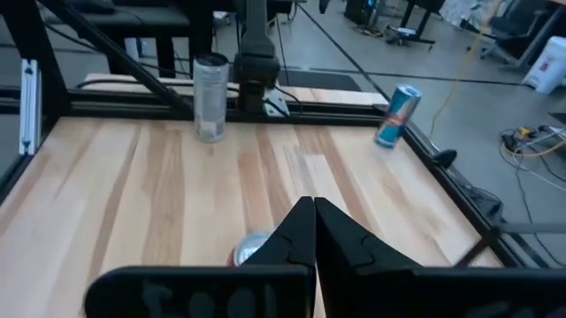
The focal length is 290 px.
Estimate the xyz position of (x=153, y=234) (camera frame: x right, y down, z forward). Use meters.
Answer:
(-0.180, 0.100, 0.386)

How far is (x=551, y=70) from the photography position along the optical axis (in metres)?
3.67

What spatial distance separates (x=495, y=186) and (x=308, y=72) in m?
1.94

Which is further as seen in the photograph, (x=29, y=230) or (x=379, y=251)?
(x=29, y=230)

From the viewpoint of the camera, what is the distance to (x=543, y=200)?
2.02 m

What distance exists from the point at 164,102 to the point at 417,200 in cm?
52.0

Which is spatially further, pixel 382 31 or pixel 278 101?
pixel 382 31

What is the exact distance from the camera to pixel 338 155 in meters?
0.59

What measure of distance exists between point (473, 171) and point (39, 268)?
249.1 centimetres

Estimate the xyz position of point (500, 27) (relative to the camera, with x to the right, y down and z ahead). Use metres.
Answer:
(3.426, -2.132, 4.587)

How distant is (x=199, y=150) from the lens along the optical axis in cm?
53.1

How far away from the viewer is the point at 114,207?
0.41 meters

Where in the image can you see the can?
[250, 250]

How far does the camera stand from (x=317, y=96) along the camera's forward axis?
75.4 cm

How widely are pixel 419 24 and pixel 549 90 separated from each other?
198.7cm

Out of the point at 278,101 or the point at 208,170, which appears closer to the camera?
the point at 208,170

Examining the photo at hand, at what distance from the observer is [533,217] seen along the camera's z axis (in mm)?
1870

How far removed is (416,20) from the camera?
480.7cm
